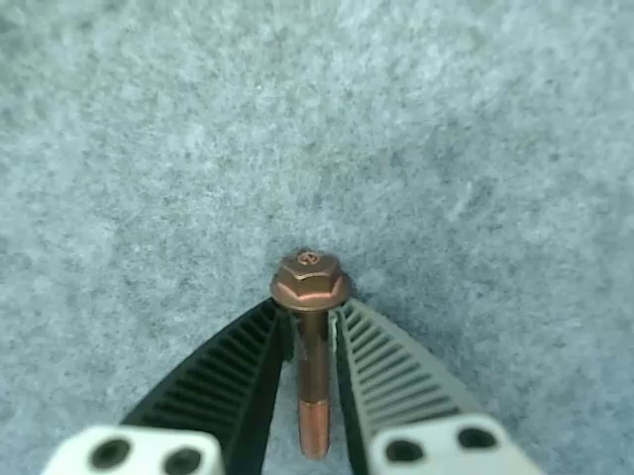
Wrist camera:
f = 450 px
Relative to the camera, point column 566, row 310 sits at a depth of 11.3 centimetres.
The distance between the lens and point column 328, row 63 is 9.0 centimetres.
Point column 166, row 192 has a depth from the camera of 10.4 centimetres.
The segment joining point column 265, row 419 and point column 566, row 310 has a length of 7.9 centimetres.
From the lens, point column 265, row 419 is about 10.4 centimetres away.
